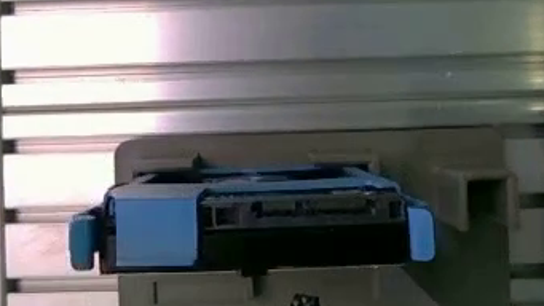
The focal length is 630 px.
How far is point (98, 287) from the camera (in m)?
0.357
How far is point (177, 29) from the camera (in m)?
0.360
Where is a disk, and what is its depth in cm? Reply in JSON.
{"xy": [252, 225], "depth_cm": 20.4}
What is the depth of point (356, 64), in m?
0.359
